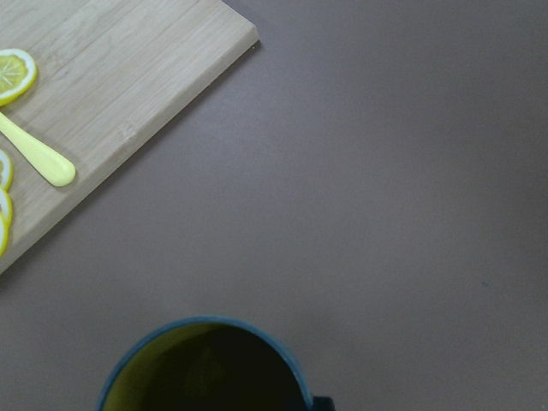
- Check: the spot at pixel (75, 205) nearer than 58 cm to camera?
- yes
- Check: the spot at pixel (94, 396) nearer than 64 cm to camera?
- yes
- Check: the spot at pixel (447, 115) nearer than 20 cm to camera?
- no
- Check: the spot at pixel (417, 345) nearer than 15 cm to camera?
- no
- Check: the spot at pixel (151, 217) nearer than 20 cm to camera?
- no
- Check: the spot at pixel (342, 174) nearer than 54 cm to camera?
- yes
